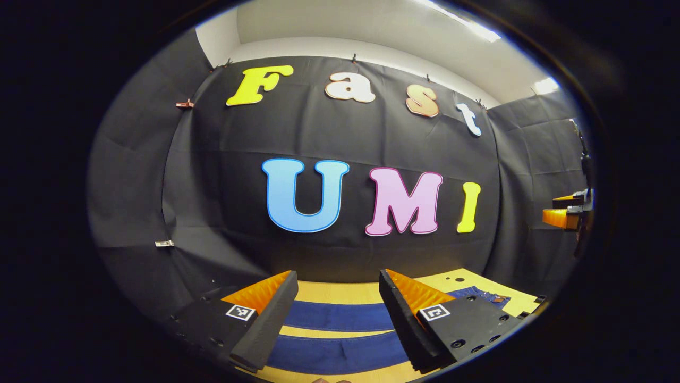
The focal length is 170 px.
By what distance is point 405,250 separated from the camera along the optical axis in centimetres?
65.7

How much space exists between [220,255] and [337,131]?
2.545ft

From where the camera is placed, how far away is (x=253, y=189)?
57.8cm

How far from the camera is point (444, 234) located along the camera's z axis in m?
0.671

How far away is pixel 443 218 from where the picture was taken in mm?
663

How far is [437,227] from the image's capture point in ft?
2.166

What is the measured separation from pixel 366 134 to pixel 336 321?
0.762 meters

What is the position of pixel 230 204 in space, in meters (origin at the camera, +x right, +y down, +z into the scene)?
(-0.434, 0.042, 0.580)

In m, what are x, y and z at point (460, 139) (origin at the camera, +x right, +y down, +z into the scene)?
(0.613, -0.320, 0.658)

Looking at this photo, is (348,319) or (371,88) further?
(371,88)

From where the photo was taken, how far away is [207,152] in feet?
1.777

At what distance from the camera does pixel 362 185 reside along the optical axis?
2.021 feet

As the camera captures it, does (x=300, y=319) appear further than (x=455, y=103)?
No

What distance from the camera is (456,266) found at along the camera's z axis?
712 mm

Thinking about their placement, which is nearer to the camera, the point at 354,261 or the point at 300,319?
the point at 300,319

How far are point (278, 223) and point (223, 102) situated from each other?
680 millimetres

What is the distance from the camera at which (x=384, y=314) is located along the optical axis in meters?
0.437

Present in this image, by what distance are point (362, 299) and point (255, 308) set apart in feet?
2.100

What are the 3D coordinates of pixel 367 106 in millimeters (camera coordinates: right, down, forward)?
(115, -410, 606)

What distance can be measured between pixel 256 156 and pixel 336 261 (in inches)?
22.01

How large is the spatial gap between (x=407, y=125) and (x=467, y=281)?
94.5 centimetres
